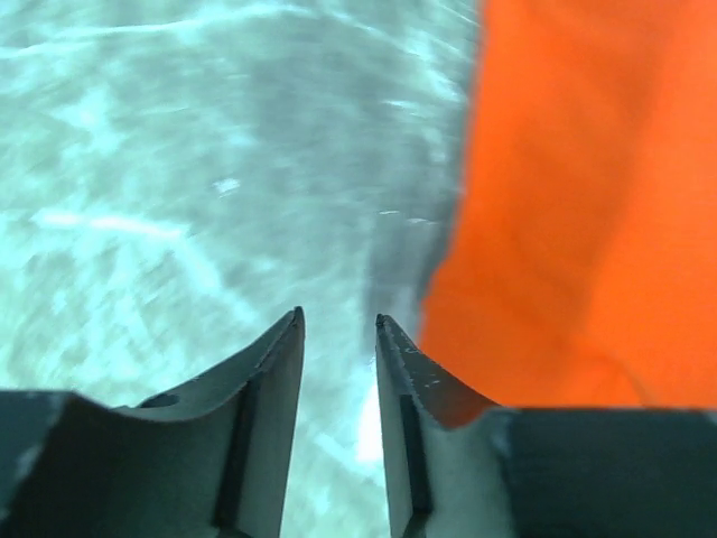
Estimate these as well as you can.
Say which is more distant from the camera: the point at 393,482 or the orange t-shirt near 571,202.
=> the orange t-shirt near 571,202
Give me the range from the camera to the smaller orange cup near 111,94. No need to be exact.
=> can't see any smaller orange cup
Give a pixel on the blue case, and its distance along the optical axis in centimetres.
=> not in this picture
Where along the depth axis is the point at 557,279, counting from the camera? No need to be exact.
=> 19 centimeters
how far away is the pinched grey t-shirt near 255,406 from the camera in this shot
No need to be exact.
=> not in the image
